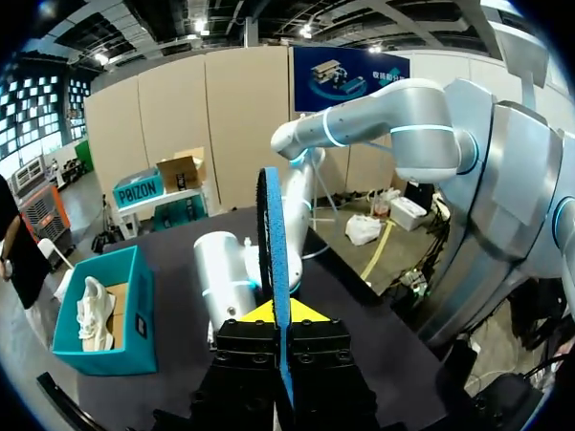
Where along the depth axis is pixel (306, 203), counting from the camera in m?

0.54 metres

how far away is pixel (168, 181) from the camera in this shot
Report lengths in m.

1.27 metres

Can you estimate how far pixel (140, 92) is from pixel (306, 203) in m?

2.07 metres

